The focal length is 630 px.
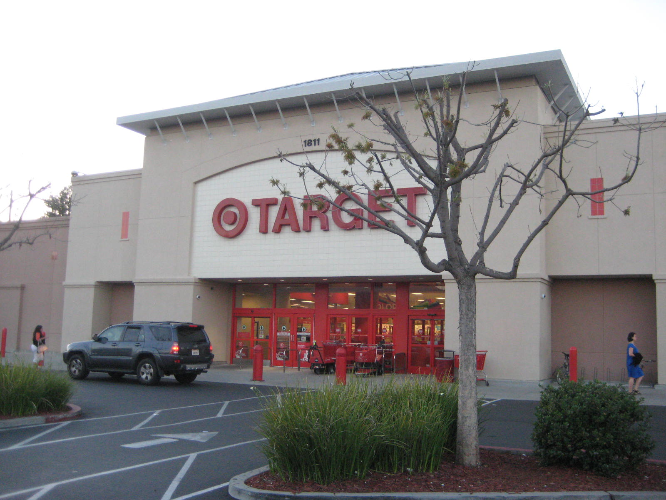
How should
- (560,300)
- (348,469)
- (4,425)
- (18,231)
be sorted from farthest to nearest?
(18,231)
(560,300)
(4,425)
(348,469)

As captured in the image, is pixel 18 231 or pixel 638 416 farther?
pixel 18 231

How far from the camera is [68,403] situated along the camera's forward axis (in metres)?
13.1

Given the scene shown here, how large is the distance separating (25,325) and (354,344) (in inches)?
669

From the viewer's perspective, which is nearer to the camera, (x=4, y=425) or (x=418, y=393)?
(x=418, y=393)

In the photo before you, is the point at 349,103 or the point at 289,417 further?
the point at 349,103

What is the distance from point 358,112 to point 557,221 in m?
7.70

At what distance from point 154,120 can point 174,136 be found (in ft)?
3.20

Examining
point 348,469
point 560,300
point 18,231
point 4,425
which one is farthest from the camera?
point 18,231

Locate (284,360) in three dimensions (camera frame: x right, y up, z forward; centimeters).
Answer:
(-180, -406, 2323)

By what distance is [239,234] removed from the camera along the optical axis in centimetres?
2394

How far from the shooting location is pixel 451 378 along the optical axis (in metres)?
9.48

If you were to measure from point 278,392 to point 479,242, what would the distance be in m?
3.28

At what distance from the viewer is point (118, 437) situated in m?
10.5

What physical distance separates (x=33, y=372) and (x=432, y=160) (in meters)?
13.8

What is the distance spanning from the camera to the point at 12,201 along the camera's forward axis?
1559 cm

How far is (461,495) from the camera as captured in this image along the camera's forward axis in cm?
637

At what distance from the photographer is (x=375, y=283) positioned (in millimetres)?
23844

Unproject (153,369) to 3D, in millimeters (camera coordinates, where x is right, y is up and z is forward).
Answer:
(-5149, -3431, 18062)

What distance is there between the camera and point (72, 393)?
42.1ft

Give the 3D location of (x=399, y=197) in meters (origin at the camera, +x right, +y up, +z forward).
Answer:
(0.92, 0.73, 8.77)

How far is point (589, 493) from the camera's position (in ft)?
21.0

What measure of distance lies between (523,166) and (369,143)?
11.6 meters
